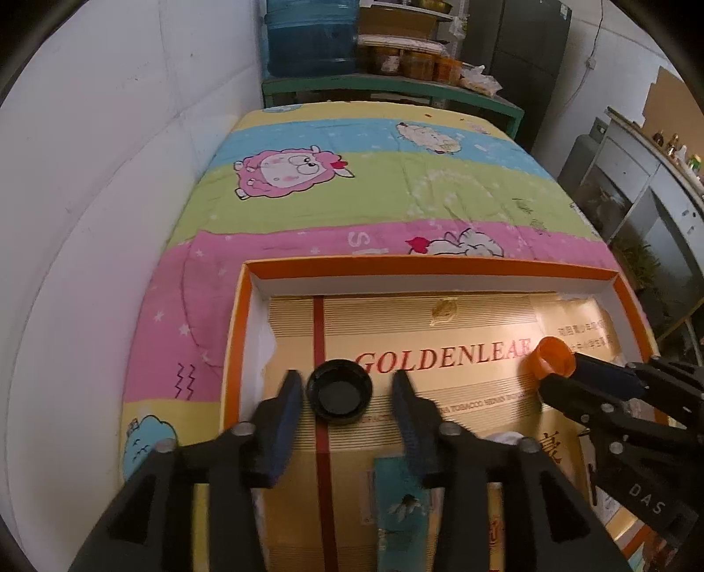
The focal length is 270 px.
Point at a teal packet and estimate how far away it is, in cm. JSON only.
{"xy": [403, 511], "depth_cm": 8.6}
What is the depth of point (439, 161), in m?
0.267
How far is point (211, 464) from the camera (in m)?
0.061
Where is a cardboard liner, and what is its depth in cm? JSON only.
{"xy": [440, 326], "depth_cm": 15.0}
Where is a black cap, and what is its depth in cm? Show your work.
Position in the image: (340, 390)
Edges: (306, 391), (372, 391)
Apparent span = 372 - 306 = 66 px
Actual span ≈ 2.9 cm
Depth = focal length × actual span / apparent span = 270 × 2.9 / 66 = 11.9 cm
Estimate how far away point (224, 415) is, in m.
0.091
